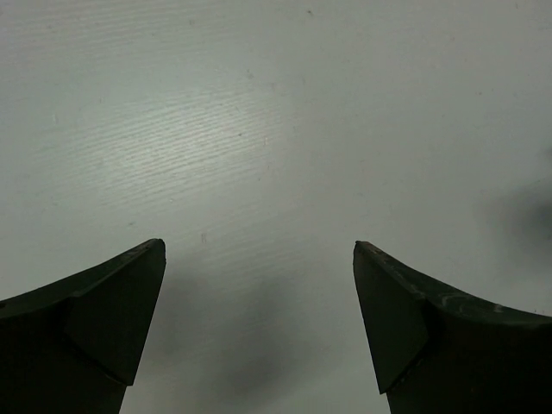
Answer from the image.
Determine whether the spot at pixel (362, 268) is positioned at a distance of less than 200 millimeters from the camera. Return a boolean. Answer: true
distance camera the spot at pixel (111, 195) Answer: 223 millimeters
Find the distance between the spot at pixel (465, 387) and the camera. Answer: 66 millimeters
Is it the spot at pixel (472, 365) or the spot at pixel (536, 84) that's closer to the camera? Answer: the spot at pixel (472, 365)
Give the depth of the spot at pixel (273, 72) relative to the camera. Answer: 250 millimeters
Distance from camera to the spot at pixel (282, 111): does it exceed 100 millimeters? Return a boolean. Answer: true
